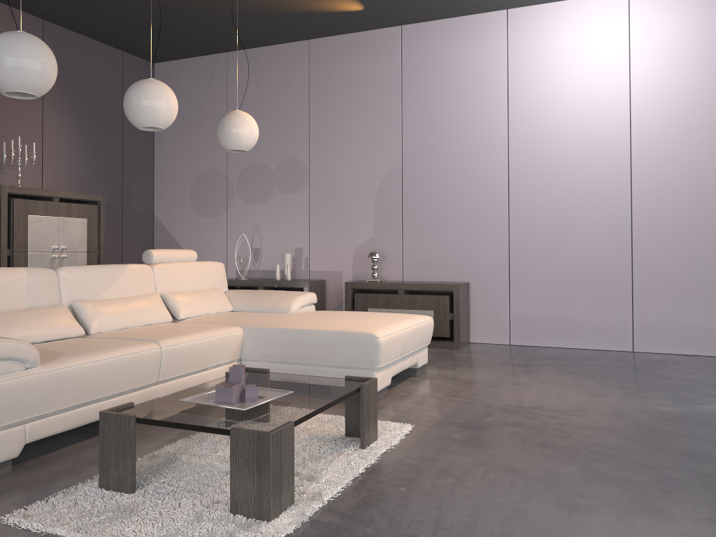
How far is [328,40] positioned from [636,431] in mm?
4716

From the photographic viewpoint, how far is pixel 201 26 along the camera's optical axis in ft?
19.5

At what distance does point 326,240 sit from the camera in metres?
6.22

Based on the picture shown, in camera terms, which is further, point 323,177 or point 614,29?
point 323,177

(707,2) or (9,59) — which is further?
(707,2)

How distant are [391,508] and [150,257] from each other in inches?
107

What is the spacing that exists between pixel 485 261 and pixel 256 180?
2.56 metres

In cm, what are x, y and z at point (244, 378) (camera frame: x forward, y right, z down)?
(242, -44, 55)

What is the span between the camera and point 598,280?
521cm

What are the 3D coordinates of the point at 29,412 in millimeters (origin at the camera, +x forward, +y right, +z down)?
(2396, -1270, 677)

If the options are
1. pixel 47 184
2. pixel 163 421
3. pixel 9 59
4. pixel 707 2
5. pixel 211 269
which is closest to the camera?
pixel 163 421

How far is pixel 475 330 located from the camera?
221 inches

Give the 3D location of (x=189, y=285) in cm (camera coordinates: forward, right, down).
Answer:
(431, -117, 33)

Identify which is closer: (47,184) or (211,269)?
(211,269)

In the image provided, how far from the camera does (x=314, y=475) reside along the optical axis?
2301mm

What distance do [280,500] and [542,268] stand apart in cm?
394

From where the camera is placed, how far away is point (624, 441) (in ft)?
8.96

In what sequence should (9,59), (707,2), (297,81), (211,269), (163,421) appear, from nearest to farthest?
(163,421), (9,59), (211,269), (707,2), (297,81)

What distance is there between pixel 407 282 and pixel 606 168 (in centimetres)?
195

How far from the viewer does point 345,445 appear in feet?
8.74

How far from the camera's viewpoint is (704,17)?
4.94 meters

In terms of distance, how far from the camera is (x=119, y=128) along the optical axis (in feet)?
21.7

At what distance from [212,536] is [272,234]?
4.77 meters
